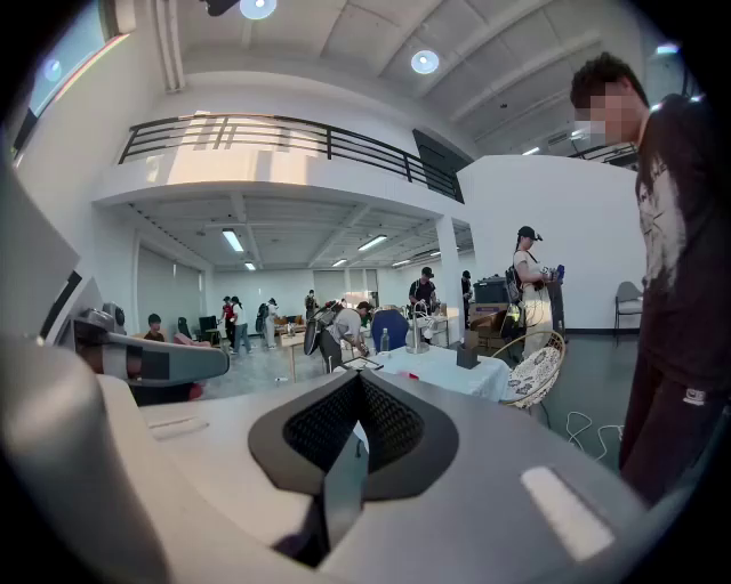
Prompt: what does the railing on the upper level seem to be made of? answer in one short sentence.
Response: it looks like it's made of dark metal.

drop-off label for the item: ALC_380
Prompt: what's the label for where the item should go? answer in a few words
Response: it's ALC_380

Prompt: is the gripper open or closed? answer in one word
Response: closed

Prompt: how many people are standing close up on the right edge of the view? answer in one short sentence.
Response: there is one person close up on the right edge.

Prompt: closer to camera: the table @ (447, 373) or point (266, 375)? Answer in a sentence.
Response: Of the table @ (447, 373) and point (266, 375), the camera is closer to the table @ (447, 373).

